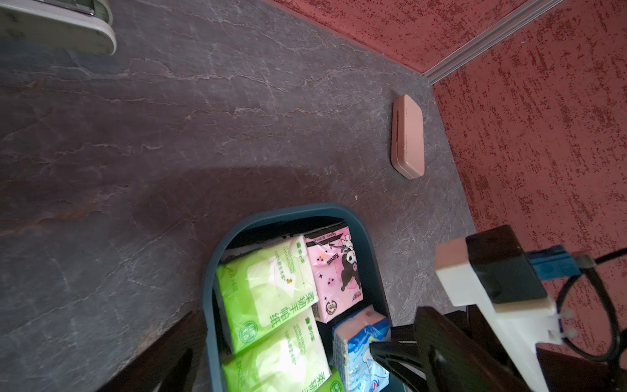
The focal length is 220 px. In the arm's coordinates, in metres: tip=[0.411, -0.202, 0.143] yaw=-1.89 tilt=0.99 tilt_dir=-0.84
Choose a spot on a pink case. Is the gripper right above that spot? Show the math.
Pink case: pixel (408, 131)
Where the gripper would land: (249, 304)
Offset right in the image ≈ 0.302 m
Offset up in the image ≈ 0.262 m
Image right, in the arm's axes = (cos(yaw), sin(yaw)) = (cos(-1.89), sin(-1.89)) = (-0.314, -0.949)
Image up, in the arm's axes = (-sin(yaw), cos(yaw)) = (0.949, -0.314)
Move = offset right × image right + offset up × image up = 0.302 × (-0.314, -0.949) + 0.262 × (0.949, -0.314) = (0.154, -0.369) m
Target = tip + move = (0.411, -0.202) + (0.154, -0.369) = (0.565, -0.571) m
Distance to move = √(0.154² + (-0.369)²) = 0.400 m
Lined up (within 0.02 m)? 0.400 ≥ 0.02, so no
